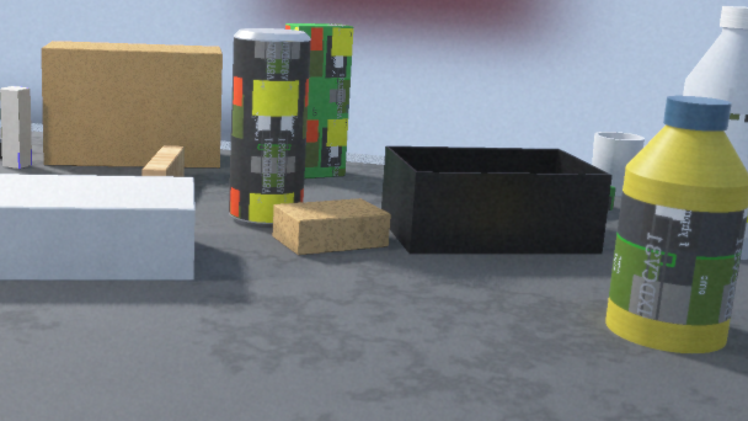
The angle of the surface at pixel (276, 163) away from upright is 0°.
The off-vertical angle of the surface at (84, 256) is 0°.
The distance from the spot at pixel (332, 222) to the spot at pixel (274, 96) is 95 millimeters.
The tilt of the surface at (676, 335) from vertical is 0°.
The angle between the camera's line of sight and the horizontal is 15°.
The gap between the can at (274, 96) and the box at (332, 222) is 17 millimeters.
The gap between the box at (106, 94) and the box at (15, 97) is 10 millimeters.
